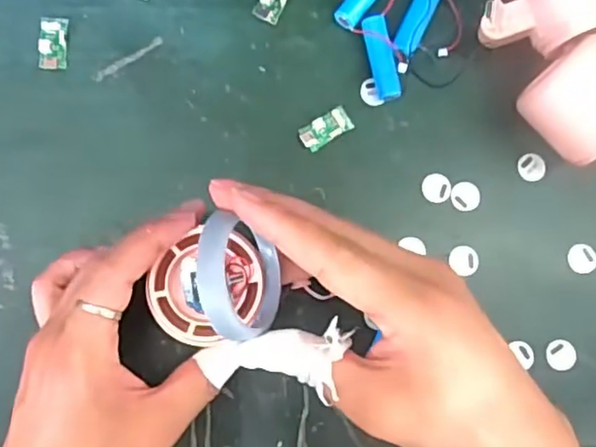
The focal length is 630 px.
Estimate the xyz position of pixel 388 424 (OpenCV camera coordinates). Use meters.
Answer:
(0.036, 0.082, 0.261)

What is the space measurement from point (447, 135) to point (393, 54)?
0.057 metres

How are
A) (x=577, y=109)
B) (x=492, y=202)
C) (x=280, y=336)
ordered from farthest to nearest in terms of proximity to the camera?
(x=492, y=202)
(x=577, y=109)
(x=280, y=336)

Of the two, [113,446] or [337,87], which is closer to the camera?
[113,446]

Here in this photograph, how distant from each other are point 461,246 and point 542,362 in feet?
0.258

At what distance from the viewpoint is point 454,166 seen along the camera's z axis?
0.372 metres

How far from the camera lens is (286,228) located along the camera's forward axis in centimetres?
25.0

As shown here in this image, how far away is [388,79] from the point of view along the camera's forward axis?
36.1cm

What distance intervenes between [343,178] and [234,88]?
0.082 metres

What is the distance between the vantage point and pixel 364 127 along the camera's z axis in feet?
1.205

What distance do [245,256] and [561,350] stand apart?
0.629ft

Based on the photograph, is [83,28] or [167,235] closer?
[167,235]

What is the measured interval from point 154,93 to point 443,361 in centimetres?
21.8

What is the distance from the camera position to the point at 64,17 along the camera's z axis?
13.94 inches

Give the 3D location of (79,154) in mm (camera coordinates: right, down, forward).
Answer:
(-123, -39, 348)

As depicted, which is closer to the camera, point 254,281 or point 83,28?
point 254,281

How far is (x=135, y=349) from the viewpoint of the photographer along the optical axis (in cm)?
33.0

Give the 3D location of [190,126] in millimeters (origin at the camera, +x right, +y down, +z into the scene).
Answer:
(-62, -56, 358)

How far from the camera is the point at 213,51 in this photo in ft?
1.184

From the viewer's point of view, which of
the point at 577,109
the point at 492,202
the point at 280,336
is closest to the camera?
the point at 280,336

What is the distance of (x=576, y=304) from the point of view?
0.369 meters

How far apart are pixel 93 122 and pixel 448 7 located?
0.719ft

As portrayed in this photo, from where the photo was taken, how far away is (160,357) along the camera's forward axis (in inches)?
13.20
